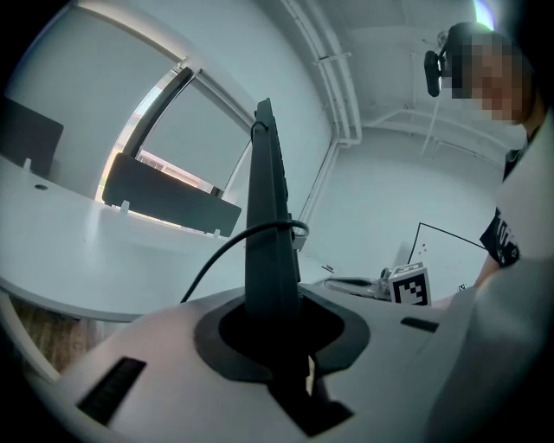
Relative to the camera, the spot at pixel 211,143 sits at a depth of 61.5 centimeters.
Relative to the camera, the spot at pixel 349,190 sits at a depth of 161.8 centimeters.
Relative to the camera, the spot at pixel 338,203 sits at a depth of 165.7 centimeters.
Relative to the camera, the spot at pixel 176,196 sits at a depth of 38.1 centimeters.
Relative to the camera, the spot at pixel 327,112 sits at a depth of 101.4 centimeters.
